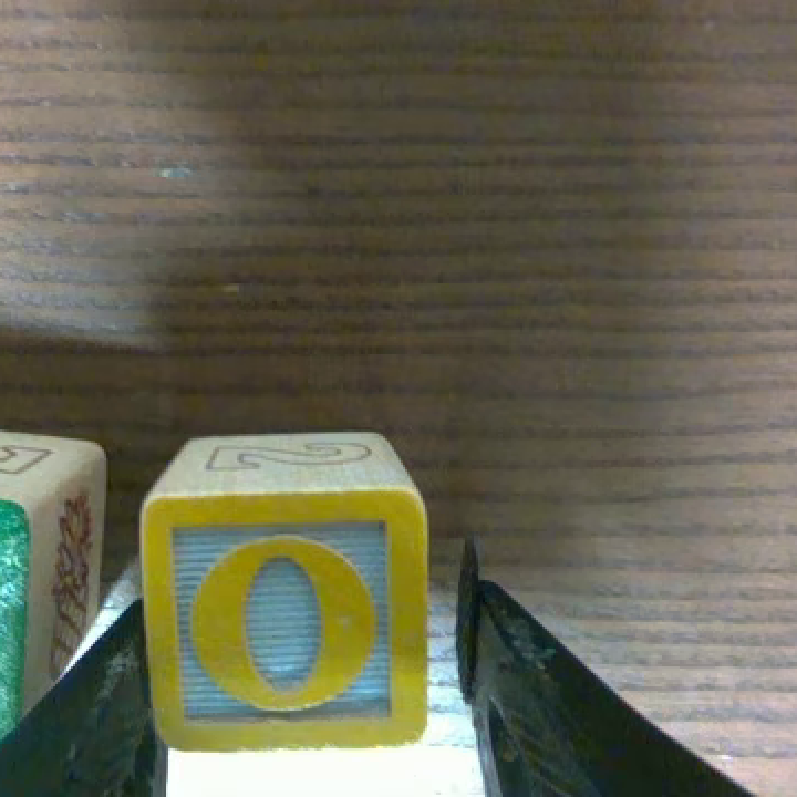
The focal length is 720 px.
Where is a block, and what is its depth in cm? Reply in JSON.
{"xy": [280, 512], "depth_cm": 7.5}
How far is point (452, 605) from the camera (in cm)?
10.7
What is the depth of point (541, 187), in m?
0.099
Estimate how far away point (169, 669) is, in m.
0.076
